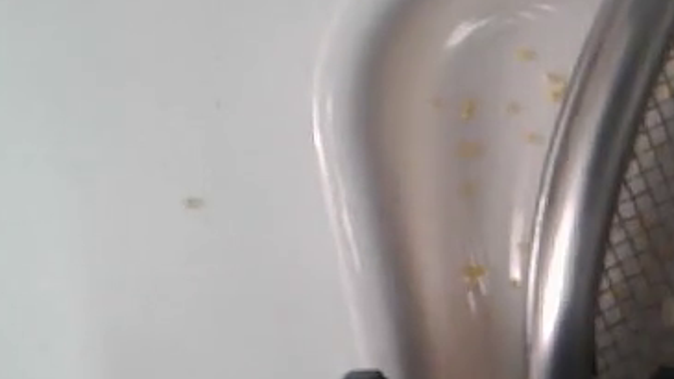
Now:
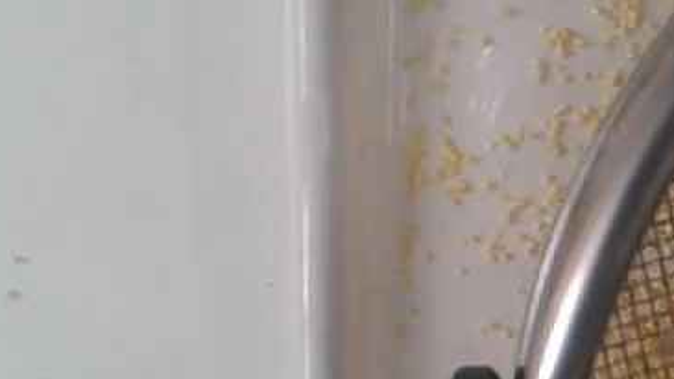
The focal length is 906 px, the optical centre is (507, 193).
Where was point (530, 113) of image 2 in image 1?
out of view
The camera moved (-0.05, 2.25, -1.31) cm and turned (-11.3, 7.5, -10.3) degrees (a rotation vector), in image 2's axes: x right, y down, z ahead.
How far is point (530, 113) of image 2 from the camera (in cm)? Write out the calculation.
Same point in image 1: out of view, so can't triangulate
Depth by eye: about 16.9 cm
